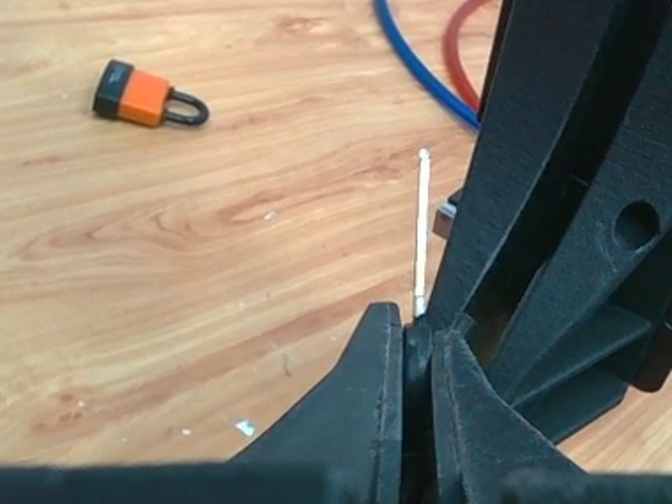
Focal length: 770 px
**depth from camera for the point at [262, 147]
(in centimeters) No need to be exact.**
Depth: 56 centimeters.

